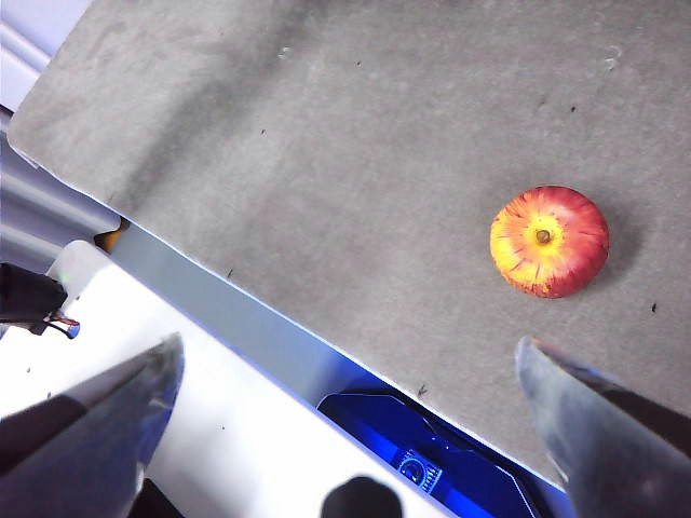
Do we move right or left to line up with the apple?
Right, judging by the image.
If the hand keeps moving straight where it points, how far until the fingertips are level with the apple?
Estimated 16.8 cm.
